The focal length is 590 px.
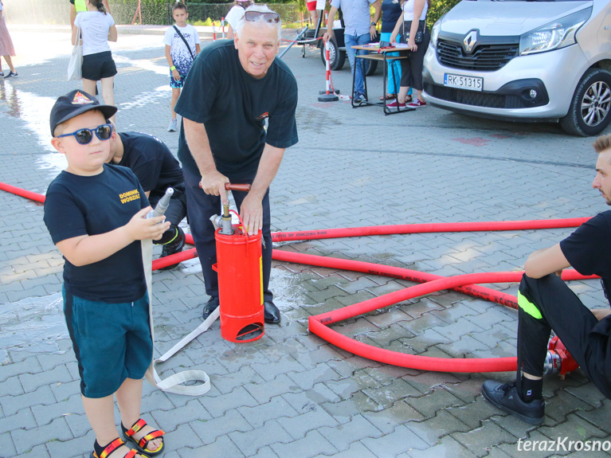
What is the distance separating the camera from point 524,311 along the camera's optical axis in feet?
8.74

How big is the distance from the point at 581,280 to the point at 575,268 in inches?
72.3

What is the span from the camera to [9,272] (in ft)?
14.0

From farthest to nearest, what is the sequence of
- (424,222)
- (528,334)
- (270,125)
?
(424,222)
(270,125)
(528,334)

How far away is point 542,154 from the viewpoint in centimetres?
683

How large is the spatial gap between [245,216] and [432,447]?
1482 millimetres

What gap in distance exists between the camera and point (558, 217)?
16.6ft

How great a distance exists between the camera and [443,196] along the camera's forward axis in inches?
224

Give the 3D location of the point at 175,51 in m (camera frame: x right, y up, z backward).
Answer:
(-1.71, 2.34, -7.67)

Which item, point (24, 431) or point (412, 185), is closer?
point (24, 431)

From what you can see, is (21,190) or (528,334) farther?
(21,190)

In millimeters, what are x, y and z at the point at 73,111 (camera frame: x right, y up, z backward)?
(-845, 430, -2118)

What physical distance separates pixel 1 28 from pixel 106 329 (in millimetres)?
12470

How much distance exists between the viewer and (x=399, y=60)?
948 centimetres

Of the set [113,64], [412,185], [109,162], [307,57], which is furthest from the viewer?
[307,57]

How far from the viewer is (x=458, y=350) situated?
331 cm

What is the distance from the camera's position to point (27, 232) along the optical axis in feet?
16.3

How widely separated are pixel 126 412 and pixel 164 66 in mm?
13562

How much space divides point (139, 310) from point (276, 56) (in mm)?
1575

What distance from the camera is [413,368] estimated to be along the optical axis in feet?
10.1

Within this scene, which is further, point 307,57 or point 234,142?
point 307,57

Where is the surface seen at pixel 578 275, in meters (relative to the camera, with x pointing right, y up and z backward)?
(1.80, -0.30, -3.90)

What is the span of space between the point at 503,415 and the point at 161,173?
2879mm
